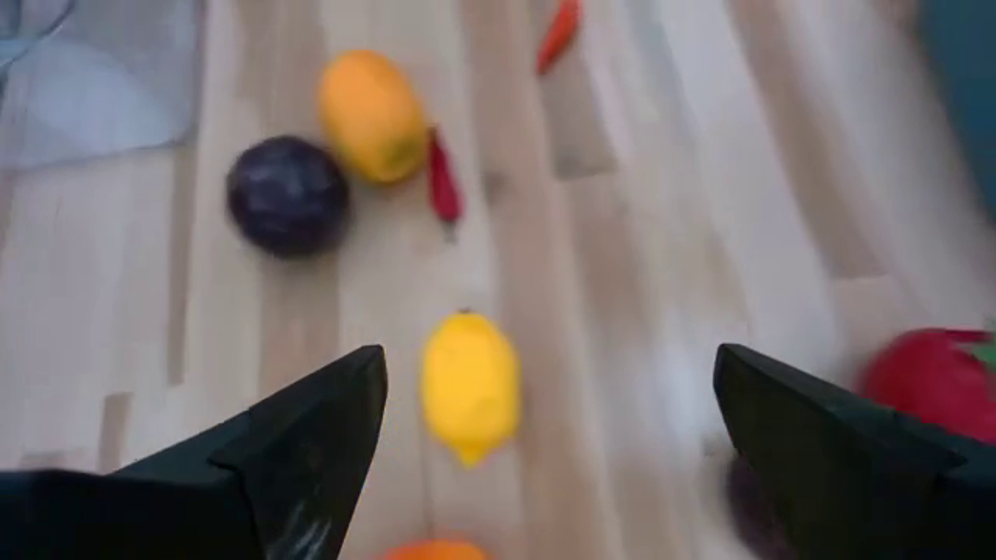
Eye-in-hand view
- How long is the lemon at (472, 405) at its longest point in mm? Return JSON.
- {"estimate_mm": 70}
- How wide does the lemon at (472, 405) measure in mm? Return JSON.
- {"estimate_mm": 44}
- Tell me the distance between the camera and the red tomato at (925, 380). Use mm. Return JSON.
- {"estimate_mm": 197}
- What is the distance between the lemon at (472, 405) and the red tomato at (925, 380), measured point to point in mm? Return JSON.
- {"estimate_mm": 182}
